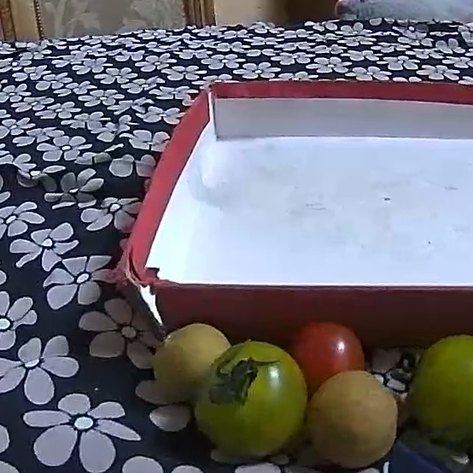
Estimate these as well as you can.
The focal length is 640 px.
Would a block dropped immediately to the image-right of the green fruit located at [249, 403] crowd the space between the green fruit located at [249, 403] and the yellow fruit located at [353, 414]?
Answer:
yes
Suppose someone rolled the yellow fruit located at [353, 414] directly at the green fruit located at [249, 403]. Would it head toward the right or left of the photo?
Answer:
left
